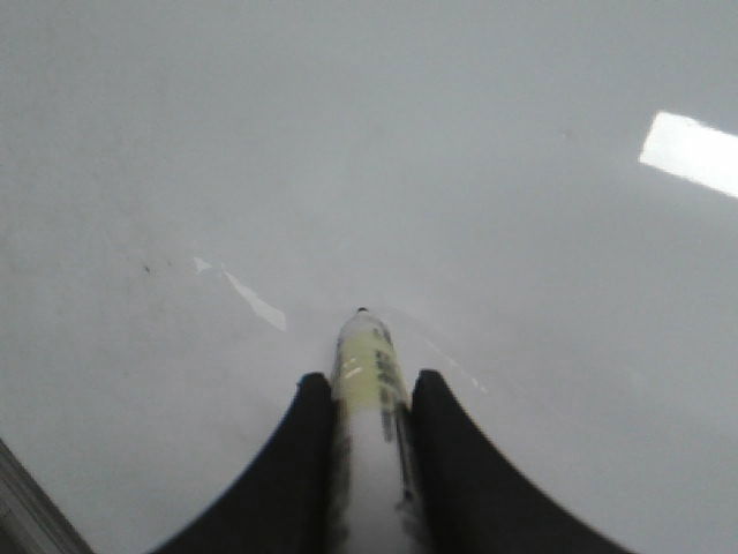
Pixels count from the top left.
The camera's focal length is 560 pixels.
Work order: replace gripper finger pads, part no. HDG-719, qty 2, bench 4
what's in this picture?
A blurry wrist-camera view of a pale grey surface, with a pen-like object with a yellowish band and a dark tip between two dark gripper fingers.
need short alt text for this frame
Dark gripper fingers around a pen-like object over a pale grey surface.
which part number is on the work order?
HDG-719
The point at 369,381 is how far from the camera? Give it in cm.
11.0
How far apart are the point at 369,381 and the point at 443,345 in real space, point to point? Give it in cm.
6.8
